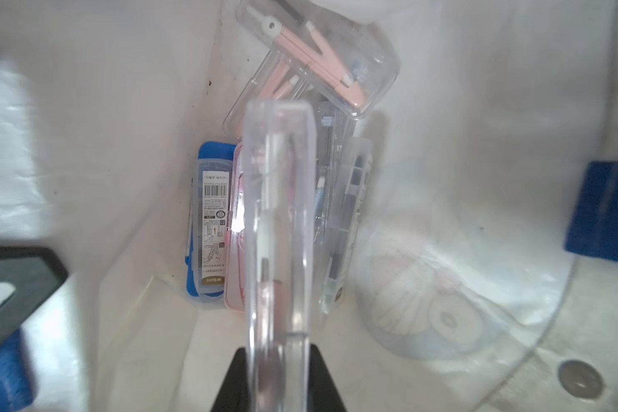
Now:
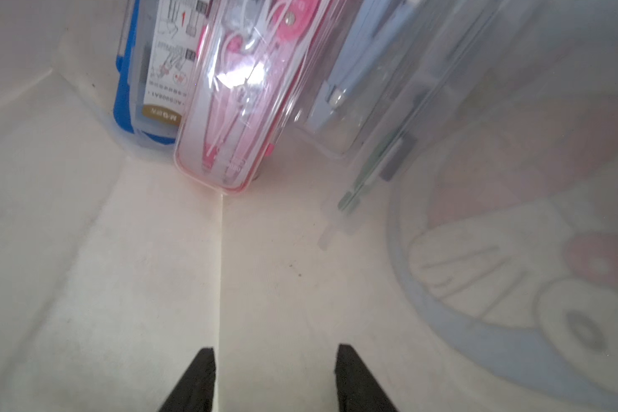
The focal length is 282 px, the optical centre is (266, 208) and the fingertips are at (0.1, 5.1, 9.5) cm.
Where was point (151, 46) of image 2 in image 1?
[201, 248]
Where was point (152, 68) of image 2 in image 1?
[204, 258]
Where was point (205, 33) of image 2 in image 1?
[228, 232]
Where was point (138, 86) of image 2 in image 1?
[198, 269]
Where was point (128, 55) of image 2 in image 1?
[190, 255]
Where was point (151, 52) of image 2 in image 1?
[202, 251]
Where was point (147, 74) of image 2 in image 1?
[201, 262]
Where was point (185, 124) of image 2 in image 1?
[227, 280]
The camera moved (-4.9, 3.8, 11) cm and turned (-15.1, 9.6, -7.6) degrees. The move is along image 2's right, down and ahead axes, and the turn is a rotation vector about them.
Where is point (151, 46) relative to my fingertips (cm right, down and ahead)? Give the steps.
In image 1: (201, 248)
Lens distortion: small, but non-square pixels can throw off triangulation
Depth by eye ≈ 14.8 cm
Right of the camera ≈ -6.1 cm
Down from the camera ≈ -8.0 cm
From the fingertips = (right, down, depth) − fingertips = (-6.1, -8.0, 14.8) − (0.1, 5.1, 9.5) = (-6.2, -13.1, 5.3) cm
Between the fingers? no
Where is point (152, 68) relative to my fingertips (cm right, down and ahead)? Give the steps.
In image 1: (204, 258)
Lens distortion: small, but non-square pixels can throw off triangulation
Depth by eye ≈ 15.1 cm
Right of the camera ≈ -6.1 cm
Down from the camera ≈ -7.0 cm
From the fingertips = (right, down, depth) − fingertips = (-6.1, -7.0, 15.1) − (0.1, 5.1, 9.5) = (-6.2, -12.1, 5.6) cm
Between the fingers? no
